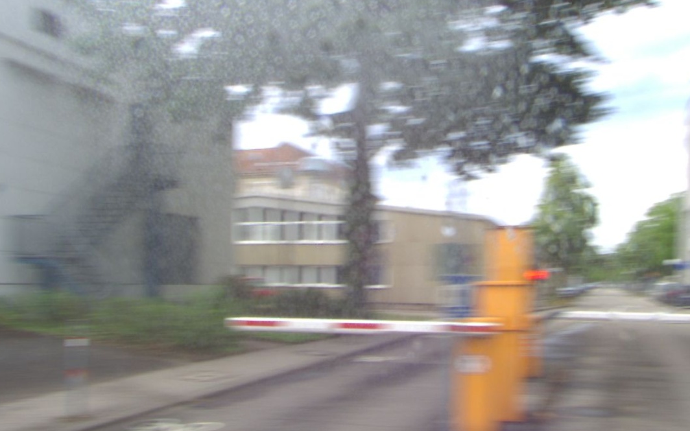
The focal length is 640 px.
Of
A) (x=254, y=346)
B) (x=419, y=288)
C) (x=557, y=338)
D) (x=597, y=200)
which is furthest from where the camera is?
(x=597, y=200)

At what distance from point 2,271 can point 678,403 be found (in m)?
15.1

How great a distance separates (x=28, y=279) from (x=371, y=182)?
359 inches

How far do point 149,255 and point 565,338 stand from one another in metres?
13.0

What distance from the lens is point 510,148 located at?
20.7 meters

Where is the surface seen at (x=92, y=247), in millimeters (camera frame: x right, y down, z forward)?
(-6219, 806, 16350)

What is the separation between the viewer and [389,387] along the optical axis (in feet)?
28.9

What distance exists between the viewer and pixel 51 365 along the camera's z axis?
9.51 m

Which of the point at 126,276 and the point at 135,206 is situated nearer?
the point at 135,206

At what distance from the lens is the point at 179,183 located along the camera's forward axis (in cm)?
2019

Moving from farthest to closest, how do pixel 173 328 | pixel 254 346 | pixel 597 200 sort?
pixel 597 200 → pixel 254 346 → pixel 173 328

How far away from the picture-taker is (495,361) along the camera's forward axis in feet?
17.9

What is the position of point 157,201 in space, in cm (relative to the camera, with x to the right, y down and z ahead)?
(-562, -38, 1991)

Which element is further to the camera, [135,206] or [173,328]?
[135,206]

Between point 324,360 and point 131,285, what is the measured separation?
32.8 feet

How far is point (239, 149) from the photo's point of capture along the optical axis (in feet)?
84.3

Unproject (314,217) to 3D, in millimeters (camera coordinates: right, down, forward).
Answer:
(-1787, 158, 38880)

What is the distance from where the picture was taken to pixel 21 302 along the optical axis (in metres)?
13.9

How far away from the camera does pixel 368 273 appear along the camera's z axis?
57.5 ft

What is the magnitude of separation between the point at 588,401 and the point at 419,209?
28.3m

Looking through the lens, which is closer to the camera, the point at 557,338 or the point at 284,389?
the point at 284,389

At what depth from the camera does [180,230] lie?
73.4ft

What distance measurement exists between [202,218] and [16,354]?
13.4 metres
